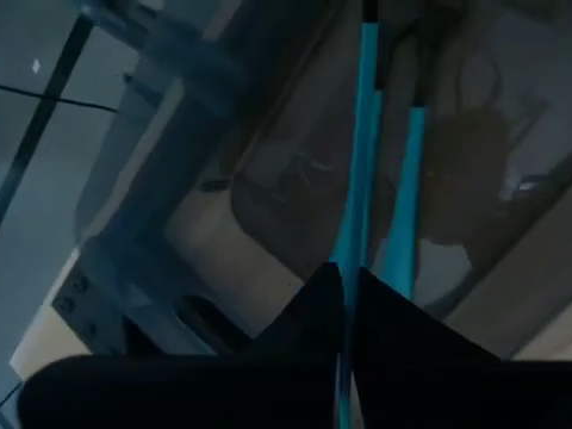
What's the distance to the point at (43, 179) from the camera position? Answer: 147 centimeters
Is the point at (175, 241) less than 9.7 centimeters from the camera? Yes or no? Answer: No
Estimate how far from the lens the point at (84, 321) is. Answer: 22 centimeters
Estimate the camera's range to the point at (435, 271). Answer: 17 centimeters
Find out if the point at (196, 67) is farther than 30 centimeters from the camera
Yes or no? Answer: No
